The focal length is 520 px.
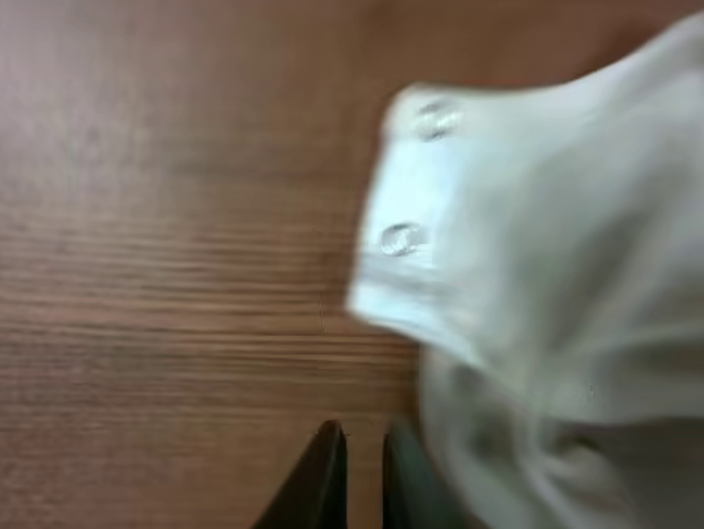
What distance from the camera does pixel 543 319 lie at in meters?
0.157

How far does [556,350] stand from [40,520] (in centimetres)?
16.6

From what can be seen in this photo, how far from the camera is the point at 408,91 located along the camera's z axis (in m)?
0.144

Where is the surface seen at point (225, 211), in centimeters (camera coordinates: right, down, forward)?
(-3.6, -1.5, 14.6)

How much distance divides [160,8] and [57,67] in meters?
0.032

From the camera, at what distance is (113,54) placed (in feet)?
0.456

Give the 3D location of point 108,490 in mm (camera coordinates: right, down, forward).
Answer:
(-74, 68, 157)

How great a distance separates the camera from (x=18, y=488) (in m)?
0.155

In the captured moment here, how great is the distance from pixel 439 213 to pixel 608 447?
96 millimetres

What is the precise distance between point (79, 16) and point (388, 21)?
0.269 feet

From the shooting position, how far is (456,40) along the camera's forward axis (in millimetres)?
143

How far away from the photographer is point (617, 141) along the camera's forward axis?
14.9cm

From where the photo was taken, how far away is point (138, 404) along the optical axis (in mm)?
153

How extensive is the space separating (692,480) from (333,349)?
0.427ft

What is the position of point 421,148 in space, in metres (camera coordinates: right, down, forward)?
(0.020, -0.033, 0.147)

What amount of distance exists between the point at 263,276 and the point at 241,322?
0.015 m

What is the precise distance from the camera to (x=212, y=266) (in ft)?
0.487

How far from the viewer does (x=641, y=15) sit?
0.145m
